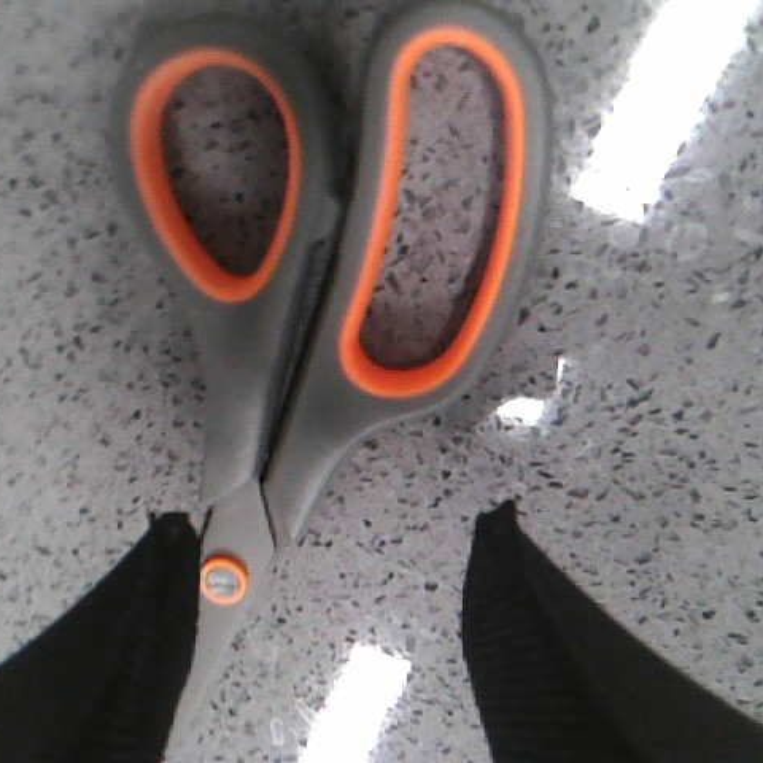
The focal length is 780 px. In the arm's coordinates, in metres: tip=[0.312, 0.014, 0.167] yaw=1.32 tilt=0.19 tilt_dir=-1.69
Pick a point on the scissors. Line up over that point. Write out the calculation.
Scissors: pixel (296, 393)
Going straight down, the gripper lands at: (370, 443)
Error right in the picture ~ -0.015 m
Error up in the picture ~ 0.009 m
Picture right, in the arm's axes = (cos(yaw), sin(yaw)) = (cos(1.32), sin(1.32)) = (0.248, 0.969)
Picture up, in the arm's axes = (-sin(yaw), cos(yaw)) = (-0.969, 0.248)
Move = error right * picture right + error up * picture up = -0.015 * (0.248, 0.969) + 0.009 * (-0.969, 0.248) = (-0.012, -0.012) m
Target = tip + move = (0.312, 0.014) + (-0.012, -0.012) = (0.300, 0.002) m
Distance to move = sqrt((-0.012)**2 + (-0.012)**2) = 0.017 m
Lined up to begin with (within 0.02 m)? 0.017 < 0.02, so yes
